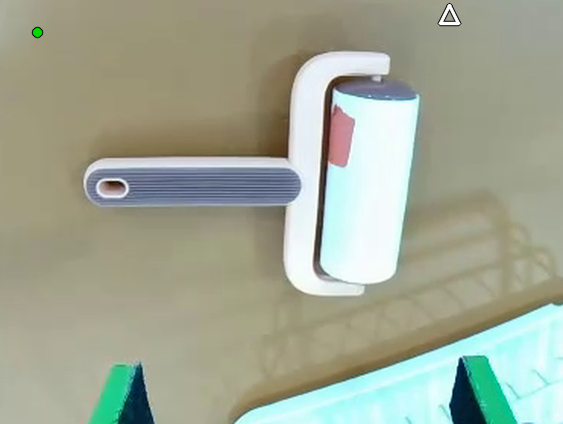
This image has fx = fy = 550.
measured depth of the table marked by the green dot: 25.3 cm
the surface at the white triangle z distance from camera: 28.6 cm
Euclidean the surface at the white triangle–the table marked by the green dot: 22.3 cm
